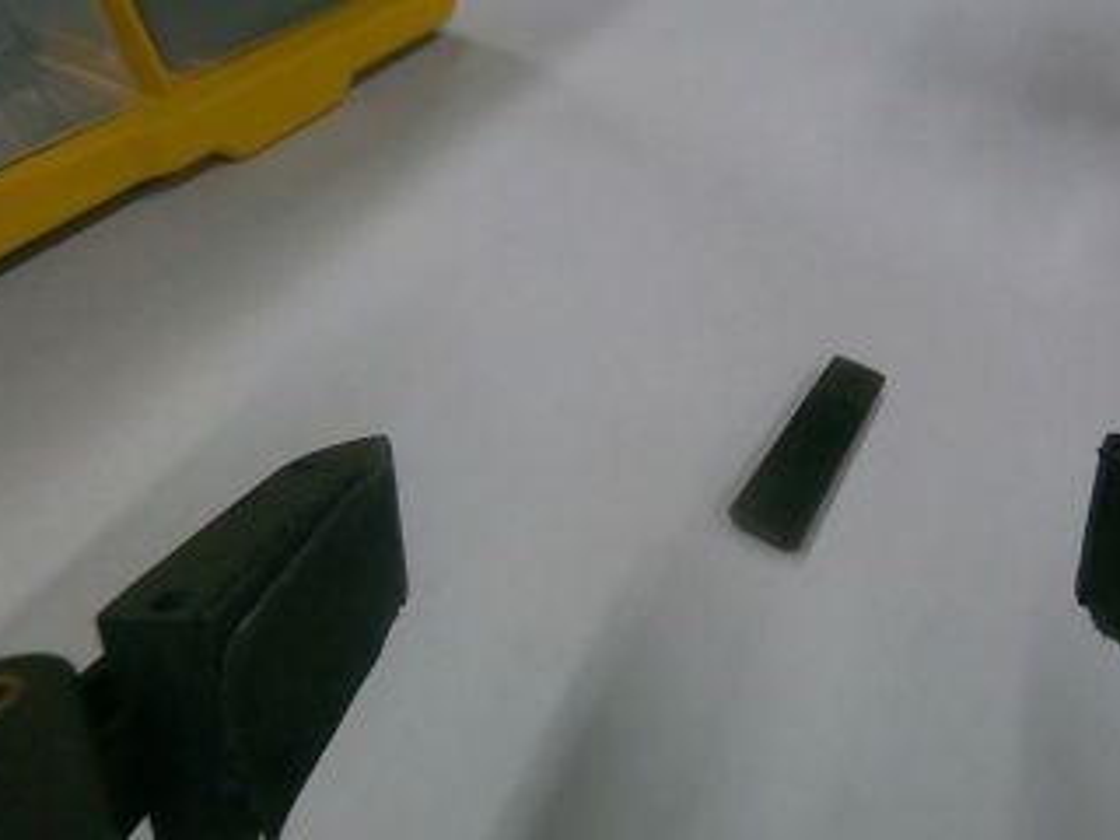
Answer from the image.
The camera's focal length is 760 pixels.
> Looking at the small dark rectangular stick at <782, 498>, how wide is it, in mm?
~17mm.
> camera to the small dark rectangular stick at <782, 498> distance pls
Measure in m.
~0.185m.
